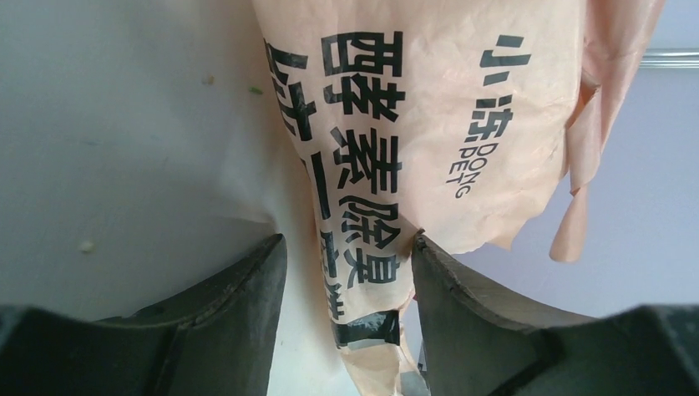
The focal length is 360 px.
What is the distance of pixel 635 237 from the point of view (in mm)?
698

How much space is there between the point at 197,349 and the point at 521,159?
13.4 centimetres

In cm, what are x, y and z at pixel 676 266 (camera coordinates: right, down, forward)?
(61.9, 12.9, 66.8)

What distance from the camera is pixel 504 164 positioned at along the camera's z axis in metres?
0.143

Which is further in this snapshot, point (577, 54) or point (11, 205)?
point (577, 54)

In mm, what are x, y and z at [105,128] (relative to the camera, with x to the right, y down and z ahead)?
(-54, -15, 79)

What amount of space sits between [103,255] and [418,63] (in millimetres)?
93

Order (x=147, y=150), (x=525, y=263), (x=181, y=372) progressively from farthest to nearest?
(x=525, y=263)
(x=147, y=150)
(x=181, y=372)

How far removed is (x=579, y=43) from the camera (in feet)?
0.391

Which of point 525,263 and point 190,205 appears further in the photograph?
point 525,263

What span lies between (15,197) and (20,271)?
1.4cm

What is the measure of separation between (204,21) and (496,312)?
106mm

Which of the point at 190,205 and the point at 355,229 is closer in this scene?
the point at 190,205

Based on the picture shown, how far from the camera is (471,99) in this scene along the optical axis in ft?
0.374

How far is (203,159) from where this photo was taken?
10.8 cm

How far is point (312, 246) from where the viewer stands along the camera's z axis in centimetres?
18.9

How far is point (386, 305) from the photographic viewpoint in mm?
163

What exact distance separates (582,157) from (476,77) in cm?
9.5

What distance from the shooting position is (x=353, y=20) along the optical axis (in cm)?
9.2

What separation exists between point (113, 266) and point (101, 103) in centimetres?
3.8

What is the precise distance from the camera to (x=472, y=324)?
76 mm

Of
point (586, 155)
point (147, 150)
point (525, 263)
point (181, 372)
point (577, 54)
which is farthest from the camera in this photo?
point (525, 263)

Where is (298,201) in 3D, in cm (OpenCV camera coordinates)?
(-2.4, 0.2, 16.7)
